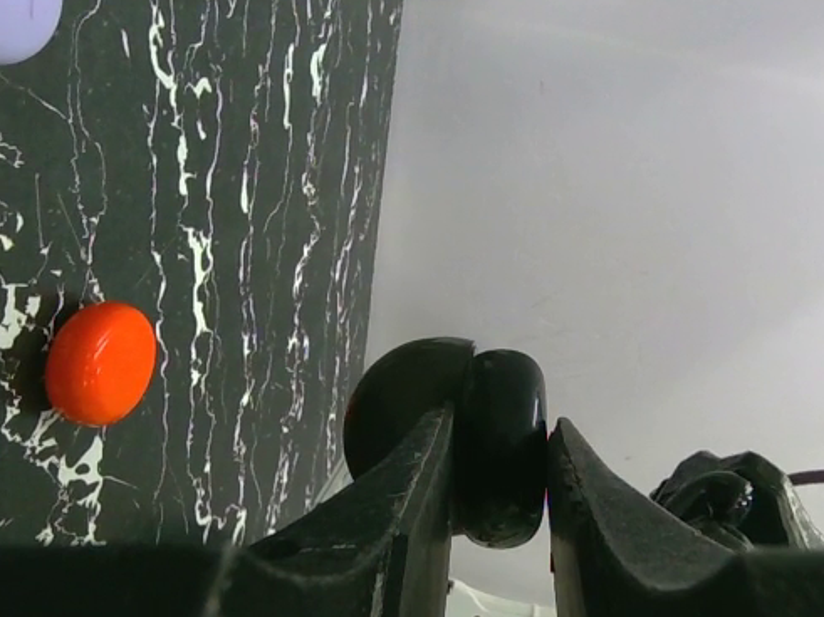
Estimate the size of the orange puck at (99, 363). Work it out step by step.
Actual size ~ 4.7 cm
Edge pixels: (81, 421), (120, 303)
Apparent size = sqrt((120 - 81)**2 + (421 - 303)**2) = 124 px
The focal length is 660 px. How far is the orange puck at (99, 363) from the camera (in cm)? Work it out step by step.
Depth = focal length * actual size / apparent size = 660 * 4.7 / 124 = 25.0 cm
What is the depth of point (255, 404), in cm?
46.4
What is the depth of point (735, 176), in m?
0.74
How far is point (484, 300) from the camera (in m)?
0.80
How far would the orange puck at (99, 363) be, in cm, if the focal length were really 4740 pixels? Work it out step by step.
Depth = focal length * actual size / apparent size = 4740 * 4.7 / 124 = 179.7 cm
